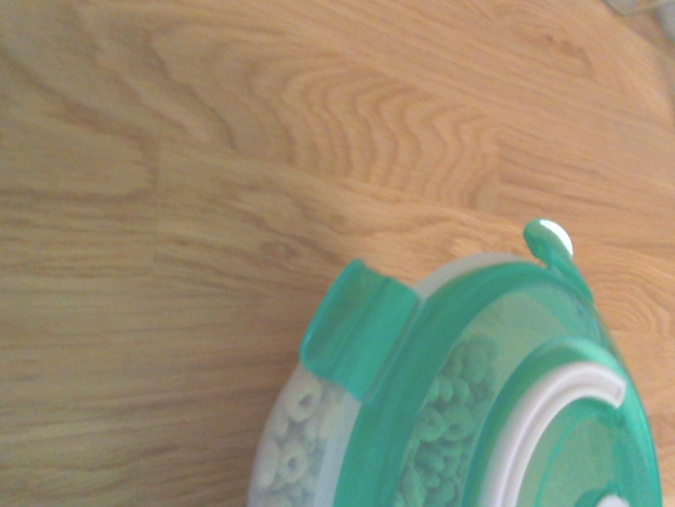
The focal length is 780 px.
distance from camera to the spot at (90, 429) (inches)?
9.5 in
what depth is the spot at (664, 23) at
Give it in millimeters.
563 mm
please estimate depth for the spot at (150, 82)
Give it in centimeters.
26.4 cm
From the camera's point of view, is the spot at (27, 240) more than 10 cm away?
yes
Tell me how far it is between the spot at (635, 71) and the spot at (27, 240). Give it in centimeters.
44.0 cm
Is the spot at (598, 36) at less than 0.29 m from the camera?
no
